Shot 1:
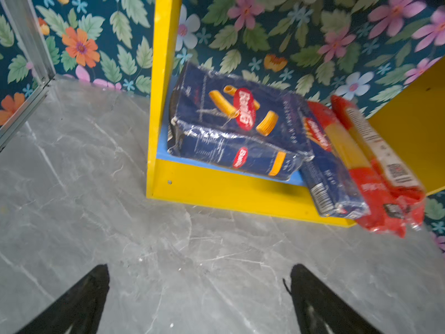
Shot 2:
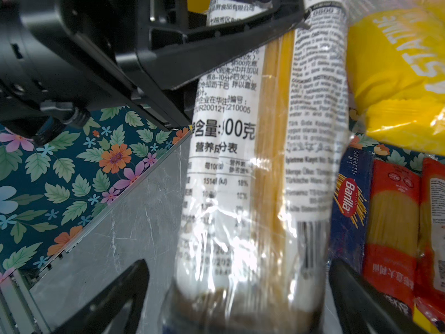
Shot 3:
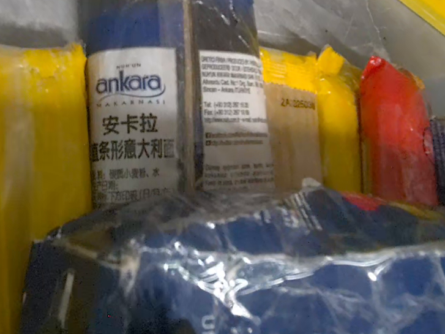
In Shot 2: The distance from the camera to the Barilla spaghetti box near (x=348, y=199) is 0.317 m.
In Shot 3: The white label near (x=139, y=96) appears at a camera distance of 0.156 m.
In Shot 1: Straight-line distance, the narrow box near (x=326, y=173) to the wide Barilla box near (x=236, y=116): 0.163 m.
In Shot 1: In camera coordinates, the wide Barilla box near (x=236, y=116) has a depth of 0.271 m.
